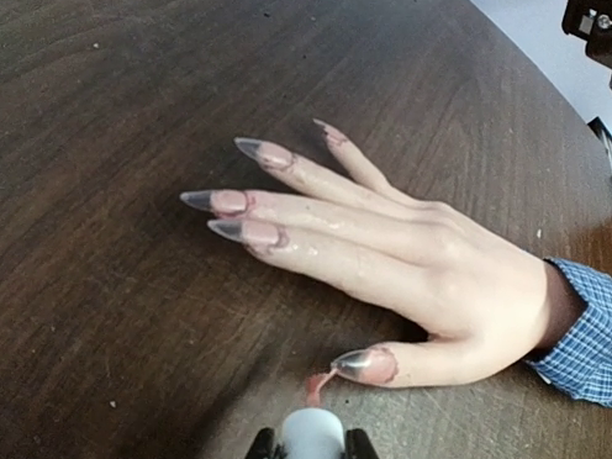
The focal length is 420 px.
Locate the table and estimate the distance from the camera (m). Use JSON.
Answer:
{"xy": [62, 98], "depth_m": 0.145}

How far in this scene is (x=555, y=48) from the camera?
0.501m

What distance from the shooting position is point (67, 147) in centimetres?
13.8

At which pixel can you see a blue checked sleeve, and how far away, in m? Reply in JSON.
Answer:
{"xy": [607, 338], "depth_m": 0.170}

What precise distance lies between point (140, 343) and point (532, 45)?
62.8cm

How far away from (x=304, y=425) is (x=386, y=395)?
0.250 ft

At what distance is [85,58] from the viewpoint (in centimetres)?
15.8

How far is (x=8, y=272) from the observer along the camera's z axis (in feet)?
0.360

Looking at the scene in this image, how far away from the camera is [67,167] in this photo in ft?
0.441

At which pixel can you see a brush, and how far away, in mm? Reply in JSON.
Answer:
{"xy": [311, 449], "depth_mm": 80}

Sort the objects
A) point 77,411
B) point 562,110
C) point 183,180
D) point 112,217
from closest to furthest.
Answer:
1. point 77,411
2. point 112,217
3. point 183,180
4. point 562,110

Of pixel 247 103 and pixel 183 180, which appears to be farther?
pixel 247 103

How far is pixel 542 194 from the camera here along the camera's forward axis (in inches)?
12.16

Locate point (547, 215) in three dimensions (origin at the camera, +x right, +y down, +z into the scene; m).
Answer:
(0.195, -0.012, 0.298)

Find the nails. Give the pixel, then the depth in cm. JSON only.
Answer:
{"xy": [232, 230], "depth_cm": 11.4}

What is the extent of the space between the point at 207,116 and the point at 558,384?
0.225 m

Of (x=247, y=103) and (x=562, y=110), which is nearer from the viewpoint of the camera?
(x=247, y=103)

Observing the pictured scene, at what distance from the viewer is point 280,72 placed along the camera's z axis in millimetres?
213

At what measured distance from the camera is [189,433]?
0.382 feet

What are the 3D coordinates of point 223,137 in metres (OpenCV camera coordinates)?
(-0.036, -0.040, 0.175)

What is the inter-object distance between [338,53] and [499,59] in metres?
0.274
